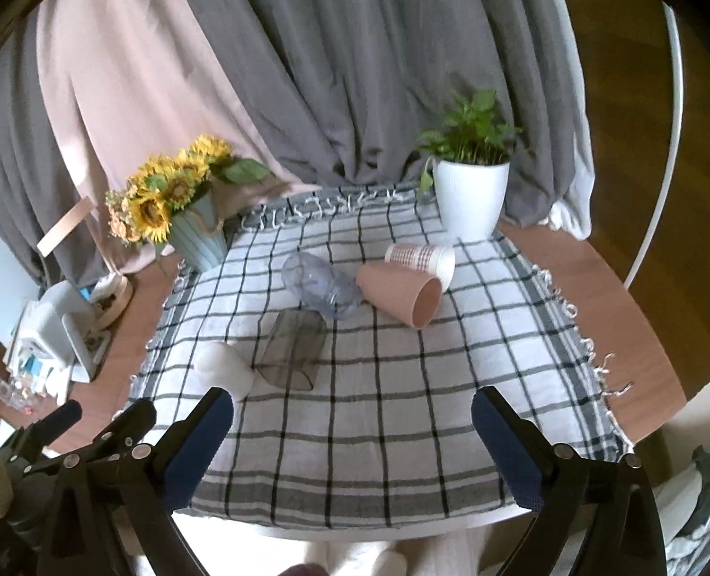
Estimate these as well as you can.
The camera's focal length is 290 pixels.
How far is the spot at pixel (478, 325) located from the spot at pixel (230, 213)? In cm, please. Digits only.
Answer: 60.0
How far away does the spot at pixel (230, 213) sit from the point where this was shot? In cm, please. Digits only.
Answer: 65.6
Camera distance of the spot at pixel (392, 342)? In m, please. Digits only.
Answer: 0.381
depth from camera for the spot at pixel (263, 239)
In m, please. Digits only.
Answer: 0.638
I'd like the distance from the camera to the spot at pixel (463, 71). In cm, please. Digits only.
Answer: 39.8
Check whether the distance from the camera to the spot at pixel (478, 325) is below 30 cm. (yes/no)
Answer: No
